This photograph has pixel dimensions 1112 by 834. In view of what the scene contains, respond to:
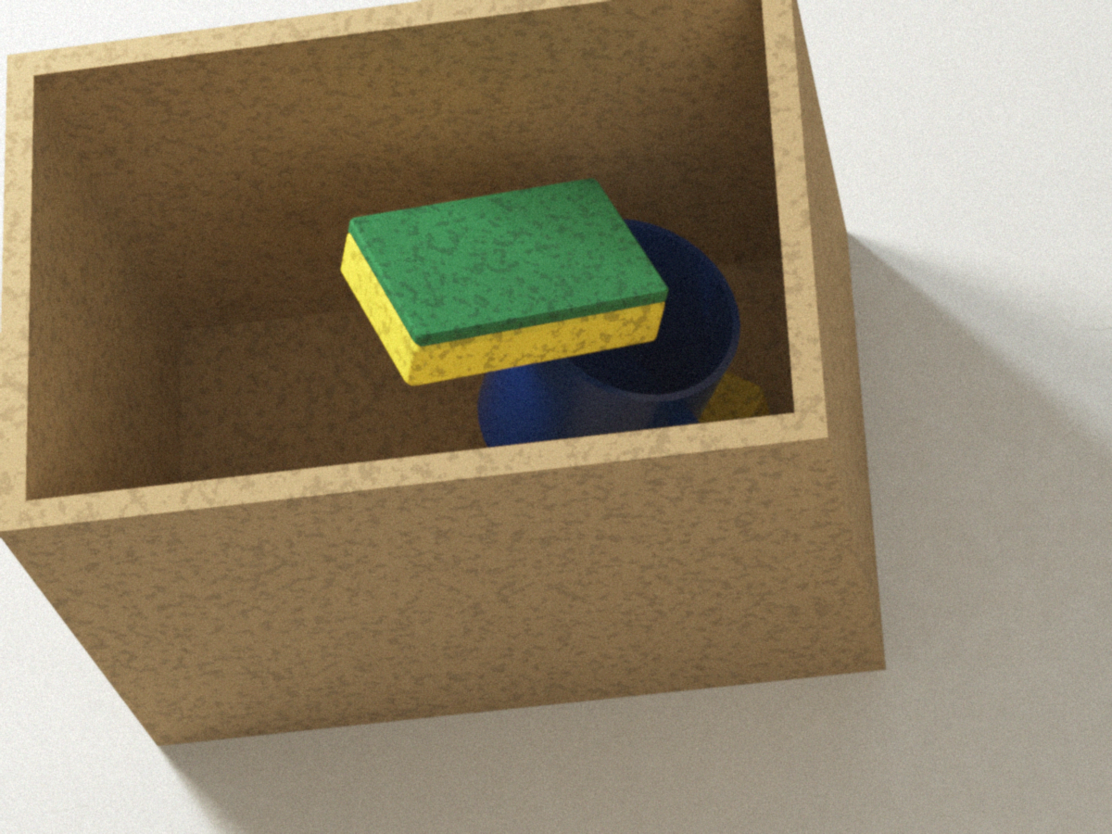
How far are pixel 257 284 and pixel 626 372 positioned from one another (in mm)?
172

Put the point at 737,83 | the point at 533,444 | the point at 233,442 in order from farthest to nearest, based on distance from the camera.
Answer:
the point at 233,442 → the point at 737,83 → the point at 533,444

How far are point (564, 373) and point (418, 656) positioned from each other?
0.435 feet

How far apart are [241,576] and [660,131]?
0.252 metres

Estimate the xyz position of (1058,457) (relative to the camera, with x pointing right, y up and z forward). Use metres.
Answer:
(0.204, -0.016, 1.540)

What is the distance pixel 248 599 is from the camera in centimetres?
142.2

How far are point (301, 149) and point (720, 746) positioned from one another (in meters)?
0.290

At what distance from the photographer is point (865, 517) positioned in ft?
4.884

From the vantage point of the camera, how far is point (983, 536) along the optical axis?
5.022ft

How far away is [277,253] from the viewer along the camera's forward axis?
5.164ft

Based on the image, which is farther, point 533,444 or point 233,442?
point 233,442

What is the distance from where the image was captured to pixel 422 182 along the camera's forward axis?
152.6 centimetres

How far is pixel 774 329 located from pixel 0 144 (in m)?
0.367

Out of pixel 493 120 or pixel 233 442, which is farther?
pixel 233 442

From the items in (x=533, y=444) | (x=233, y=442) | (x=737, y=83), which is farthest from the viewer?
(x=233, y=442)

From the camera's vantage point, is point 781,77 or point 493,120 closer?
point 781,77

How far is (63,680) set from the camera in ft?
5.161

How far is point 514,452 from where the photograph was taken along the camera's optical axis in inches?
52.59

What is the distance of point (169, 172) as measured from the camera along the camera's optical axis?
59.45 inches

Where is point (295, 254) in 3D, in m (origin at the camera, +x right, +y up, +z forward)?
(-0.108, 0.068, 1.575)

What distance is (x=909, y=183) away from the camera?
1.606m

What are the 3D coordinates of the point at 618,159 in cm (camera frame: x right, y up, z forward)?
(2.5, 10.3, 151.7)

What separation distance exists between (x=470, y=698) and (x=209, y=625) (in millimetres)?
129
